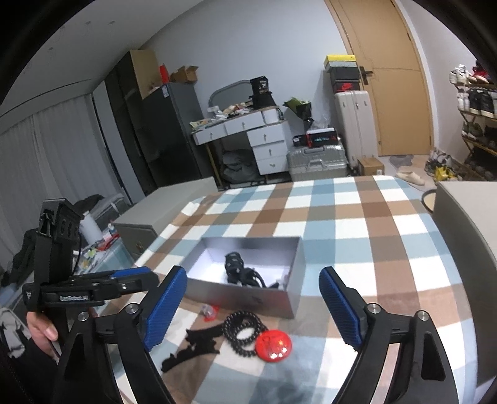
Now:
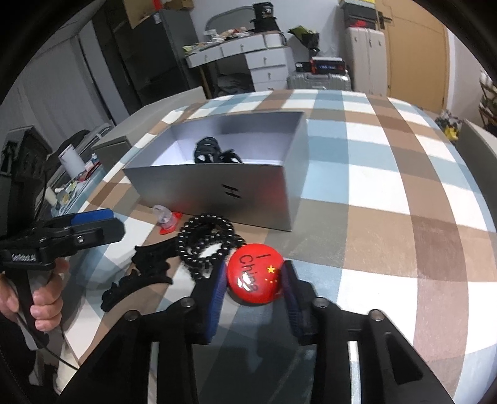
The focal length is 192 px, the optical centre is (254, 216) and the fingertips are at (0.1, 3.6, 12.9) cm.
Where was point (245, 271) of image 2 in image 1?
[267, 345]
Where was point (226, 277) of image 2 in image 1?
[255, 349]
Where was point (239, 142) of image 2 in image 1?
[255, 254]
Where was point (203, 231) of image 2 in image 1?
[238, 321]
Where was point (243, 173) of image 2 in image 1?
[264, 293]
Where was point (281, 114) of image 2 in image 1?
[284, 239]
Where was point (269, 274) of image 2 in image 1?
[281, 346]
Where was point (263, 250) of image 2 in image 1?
[277, 333]
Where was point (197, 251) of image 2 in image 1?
[235, 334]
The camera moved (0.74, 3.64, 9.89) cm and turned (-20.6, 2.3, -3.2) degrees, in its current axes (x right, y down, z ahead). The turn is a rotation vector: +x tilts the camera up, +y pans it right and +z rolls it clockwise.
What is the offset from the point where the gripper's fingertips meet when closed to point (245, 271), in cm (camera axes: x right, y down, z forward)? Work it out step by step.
In image 1: (267, 345)
Lens distortion: too large to triangulate
Estimated depth ≈ 12.0 cm
Right of the camera ≈ -0.5 cm
Down from the camera ≈ 3.6 cm
From the fingertips = (right, down, depth) - fingertips = (-0.5, 3.6, 12.0) - (0.1, 3.6, 12.9) = (-0.6, 0.0, -0.9) cm
If I closed now, would that point be between the fingertips? yes
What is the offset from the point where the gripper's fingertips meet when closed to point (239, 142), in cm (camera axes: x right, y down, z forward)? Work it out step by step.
In image 1: (255, 254)
Lens distortion: too large to triangulate
Estimated depth ≈ 21.3 cm
Right of the camera ≈ -1.7 cm
Down from the camera ≈ -8.7 cm
From the fingertips = (right, down, depth) - fingertips = (-1.7, -8.7, 21.3) - (0.1, 3.6, 12.9) = (-1.8, -12.3, 8.4) cm
If I closed now, would that point be between the fingertips? no
